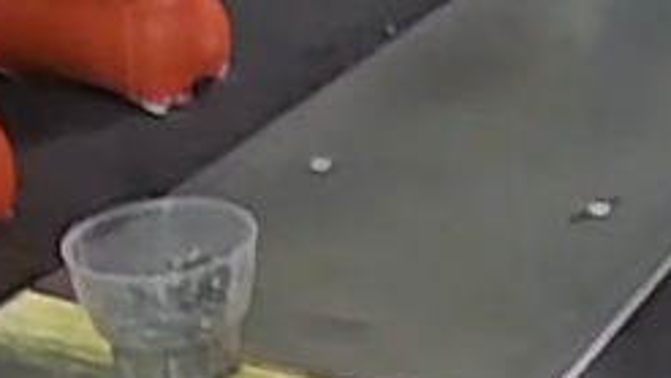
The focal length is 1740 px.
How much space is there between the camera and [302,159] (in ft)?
2.470

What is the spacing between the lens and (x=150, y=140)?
92.2cm

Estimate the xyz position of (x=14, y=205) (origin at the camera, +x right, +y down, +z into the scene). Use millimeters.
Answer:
(-150, 8, 825)

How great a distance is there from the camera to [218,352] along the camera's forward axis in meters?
0.581

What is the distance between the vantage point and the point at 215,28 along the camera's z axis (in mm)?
932

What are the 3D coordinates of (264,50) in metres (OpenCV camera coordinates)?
(-0.041, -0.080, 1.021)

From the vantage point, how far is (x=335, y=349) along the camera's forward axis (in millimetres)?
812

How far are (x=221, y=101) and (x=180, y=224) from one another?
0.336 m

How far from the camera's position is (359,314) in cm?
79.3

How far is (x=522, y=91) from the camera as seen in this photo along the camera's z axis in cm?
103.8

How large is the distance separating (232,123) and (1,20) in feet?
0.494

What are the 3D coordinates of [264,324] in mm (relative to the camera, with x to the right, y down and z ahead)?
(-33, 64, 816)

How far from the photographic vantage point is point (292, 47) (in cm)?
101.1

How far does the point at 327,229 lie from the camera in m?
0.761
